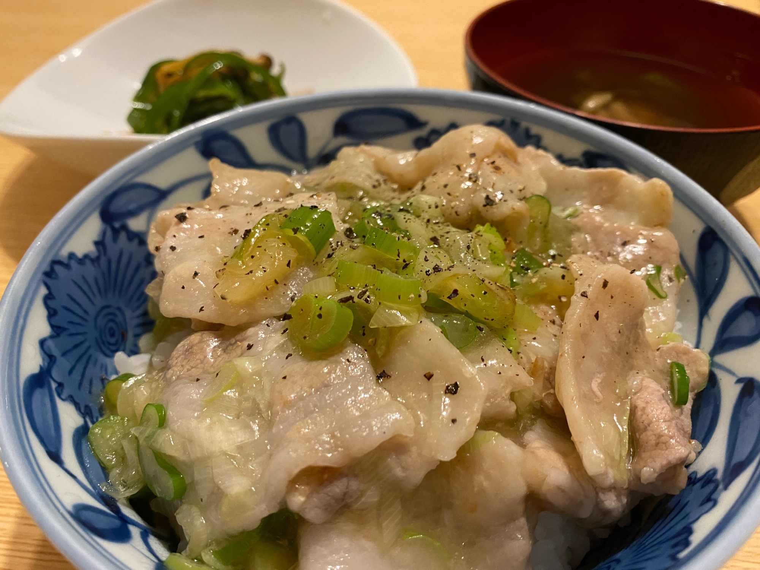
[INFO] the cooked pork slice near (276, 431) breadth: 42 mm
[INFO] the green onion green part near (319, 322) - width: 12 mm
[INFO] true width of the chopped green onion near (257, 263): 11 mm
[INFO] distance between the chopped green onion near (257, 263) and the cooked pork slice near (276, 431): 37 mm
